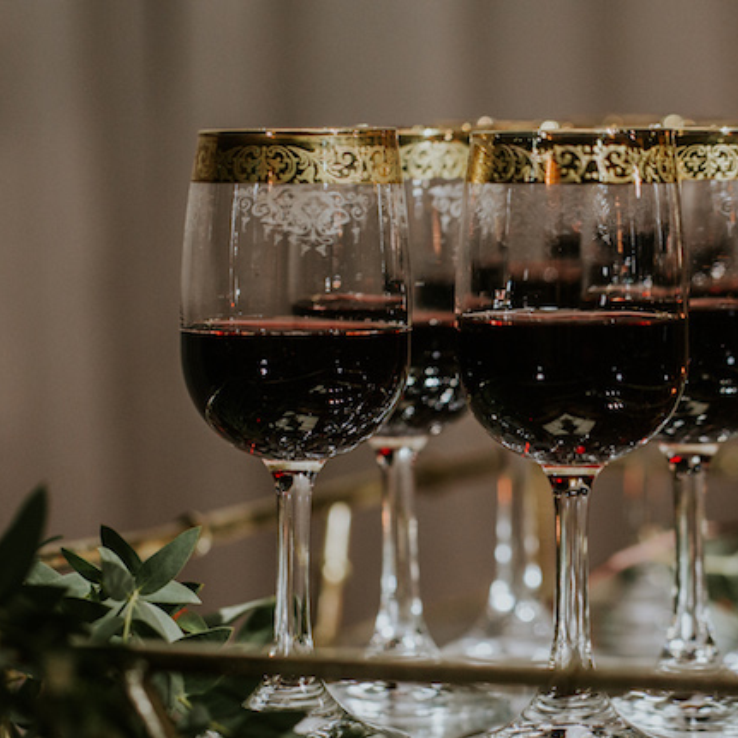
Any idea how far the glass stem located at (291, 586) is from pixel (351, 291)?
I get 0.100 metres.
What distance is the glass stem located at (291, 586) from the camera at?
The camera is 0.819 metres from the glass stem located at (291, 586).
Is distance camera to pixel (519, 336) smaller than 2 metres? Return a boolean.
true
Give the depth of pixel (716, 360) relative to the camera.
Somewhere near 0.833 metres.
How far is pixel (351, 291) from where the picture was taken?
Roughly 0.778 metres.
